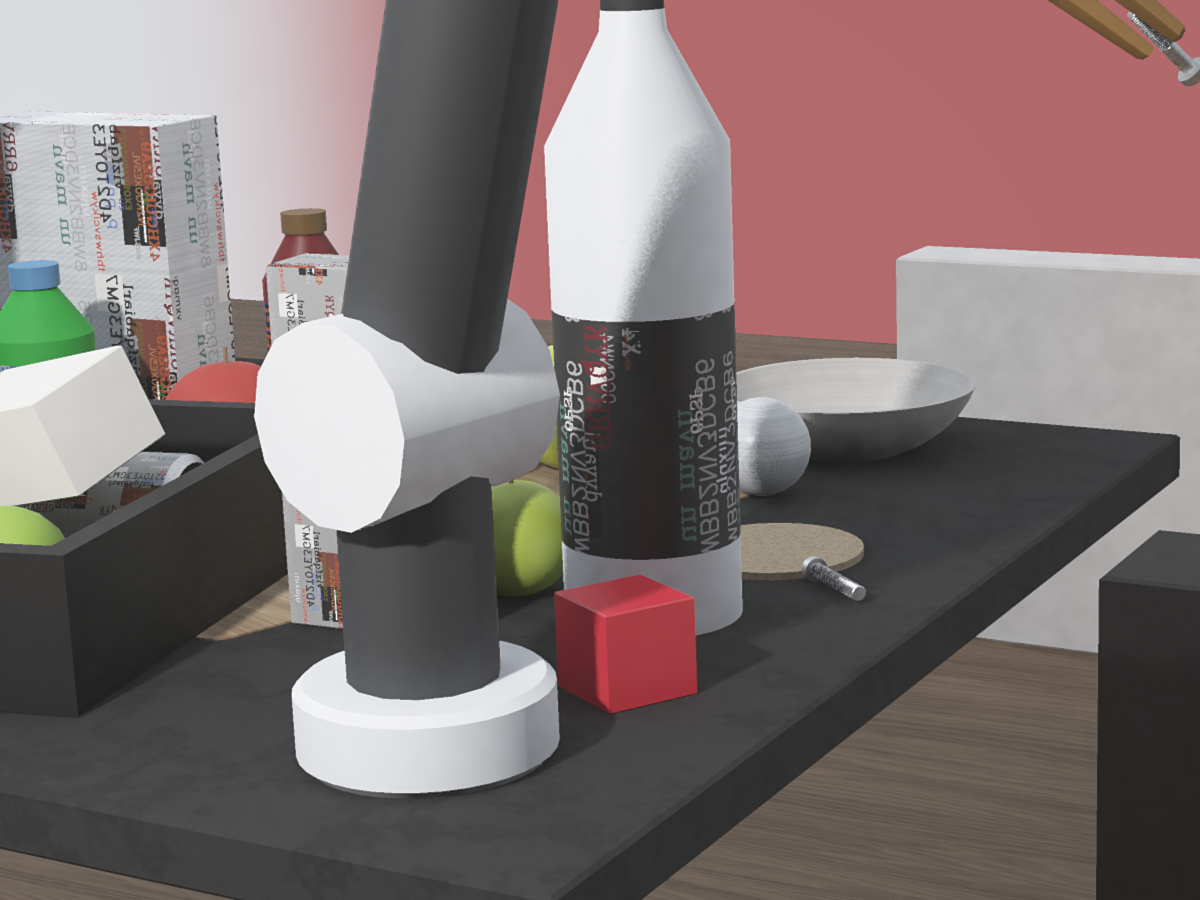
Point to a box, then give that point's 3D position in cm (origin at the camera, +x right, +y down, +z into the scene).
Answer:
(70, 425), at (-25.6, -1.2, 119.8)

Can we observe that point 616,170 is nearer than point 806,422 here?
Yes

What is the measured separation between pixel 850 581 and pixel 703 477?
4.26 inches

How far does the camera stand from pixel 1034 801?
3.22m

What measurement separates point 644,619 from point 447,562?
0.400 ft

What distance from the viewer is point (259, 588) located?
1.28 m

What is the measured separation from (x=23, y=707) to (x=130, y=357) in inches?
19.73

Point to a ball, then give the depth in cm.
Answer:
[770,446], 140.0 cm

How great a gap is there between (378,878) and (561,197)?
0.36 metres

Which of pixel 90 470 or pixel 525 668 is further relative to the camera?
pixel 90 470

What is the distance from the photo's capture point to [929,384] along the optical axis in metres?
1.57

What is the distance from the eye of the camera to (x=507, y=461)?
1.01 metres

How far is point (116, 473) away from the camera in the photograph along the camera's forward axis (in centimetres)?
128.1

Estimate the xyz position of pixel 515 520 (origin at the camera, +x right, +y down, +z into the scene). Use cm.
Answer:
(-4.2, 3.5, 123.1)

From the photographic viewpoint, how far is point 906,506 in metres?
1.40

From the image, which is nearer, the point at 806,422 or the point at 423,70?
the point at 423,70

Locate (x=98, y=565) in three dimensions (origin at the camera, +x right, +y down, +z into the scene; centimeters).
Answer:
(-22.7, 5.2, 111.8)

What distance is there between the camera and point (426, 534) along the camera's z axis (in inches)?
39.04

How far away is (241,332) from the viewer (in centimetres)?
664.0
